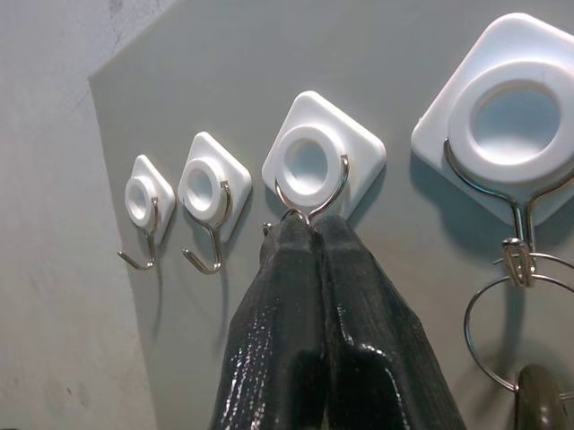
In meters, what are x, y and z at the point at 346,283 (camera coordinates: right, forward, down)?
(0.011, 0.067, 0.013)

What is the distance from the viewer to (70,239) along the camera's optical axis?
311 millimetres

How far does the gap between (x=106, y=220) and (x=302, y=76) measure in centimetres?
19.4

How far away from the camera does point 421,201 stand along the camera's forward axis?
0.111m

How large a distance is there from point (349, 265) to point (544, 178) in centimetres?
5.2

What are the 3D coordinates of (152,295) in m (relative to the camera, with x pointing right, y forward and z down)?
(-0.084, 0.222, 0.052)

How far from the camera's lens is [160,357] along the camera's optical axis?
22.6 cm

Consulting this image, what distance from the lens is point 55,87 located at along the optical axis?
0.955ft

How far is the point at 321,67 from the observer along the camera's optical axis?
0.403 feet

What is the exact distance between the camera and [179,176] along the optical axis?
188 mm

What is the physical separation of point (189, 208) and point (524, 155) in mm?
138

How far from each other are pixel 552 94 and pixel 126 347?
0.280 metres

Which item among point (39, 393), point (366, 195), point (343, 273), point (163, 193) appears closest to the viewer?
point (343, 273)

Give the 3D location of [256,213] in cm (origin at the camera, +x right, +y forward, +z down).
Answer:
(-1.3, 15.1, 0.1)

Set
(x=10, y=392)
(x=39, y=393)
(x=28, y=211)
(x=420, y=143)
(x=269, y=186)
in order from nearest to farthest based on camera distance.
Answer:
(x=420, y=143), (x=269, y=186), (x=28, y=211), (x=39, y=393), (x=10, y=392)

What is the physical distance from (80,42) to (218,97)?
16.4 cm

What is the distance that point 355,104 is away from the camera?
0.386 ft

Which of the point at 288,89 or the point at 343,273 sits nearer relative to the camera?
the point at 343,273

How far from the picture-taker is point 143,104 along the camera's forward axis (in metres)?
0.198

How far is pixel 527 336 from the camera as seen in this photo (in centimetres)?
9.6

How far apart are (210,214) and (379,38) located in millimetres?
101

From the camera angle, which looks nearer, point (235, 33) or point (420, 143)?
point (420, 143)

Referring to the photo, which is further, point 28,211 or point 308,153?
point 28,211
